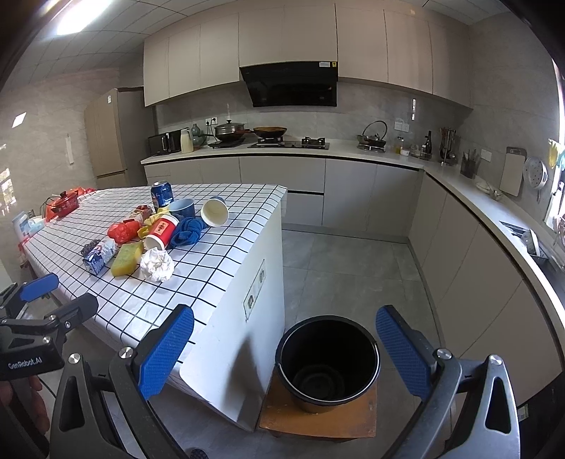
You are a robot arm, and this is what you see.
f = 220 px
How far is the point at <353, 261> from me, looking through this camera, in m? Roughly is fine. 1.75
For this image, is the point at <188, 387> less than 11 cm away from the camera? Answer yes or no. no
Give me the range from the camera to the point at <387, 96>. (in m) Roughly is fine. 1.63
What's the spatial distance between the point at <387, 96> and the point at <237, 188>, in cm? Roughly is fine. 196
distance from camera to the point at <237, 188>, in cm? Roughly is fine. 76
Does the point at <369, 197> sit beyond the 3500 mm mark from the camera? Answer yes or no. no
